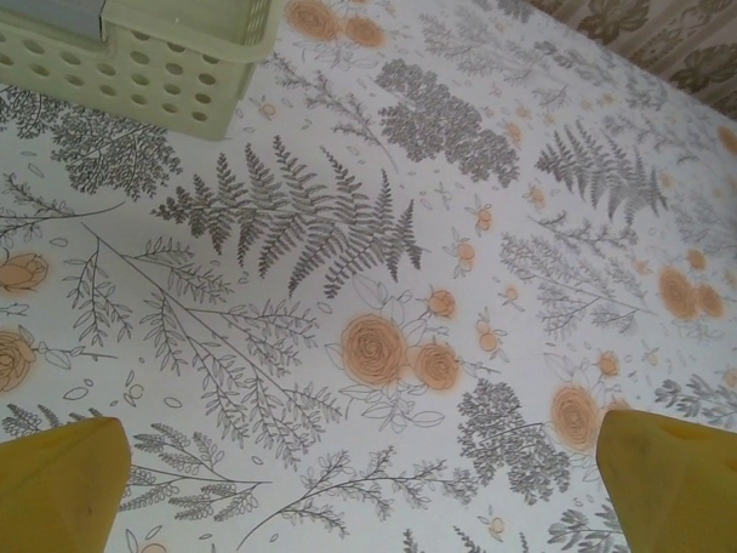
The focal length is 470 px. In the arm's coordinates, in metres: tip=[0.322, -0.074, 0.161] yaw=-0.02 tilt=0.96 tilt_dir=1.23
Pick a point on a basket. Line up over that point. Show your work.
Basket: pixel (159, 49)
Going straight down, the gripper lands at: (229, 461)
Error right in the picture ~ -0.059 m
Error up in the picture ~ 0.159 m
Picture right, in the arm's axes = (cos(yaw), sin(yaw)) = (cos(-0.02), sin(-0.02)) = (1.000, -0.020)
Picture up, in the arm's axes = (-sin(yaw), cos(yaw)) = (0.020, 1.000)
Move = error right * picture right + error up * picture up = -0.059 * (1.000, -0.020) + 0.159 * (0.020, 1.000) = (-0.056, 0.160) m
Goal = tip + move = (0.322, -0.074) + (-0.056, 0.160) = (0.266, 0.086) m
Distance to move = sqrt((-0.056)**2 + 0.160**2) = 0.170 m
Lined up before the move (within 0.02 m)? 0.170 >= 0.02, so no
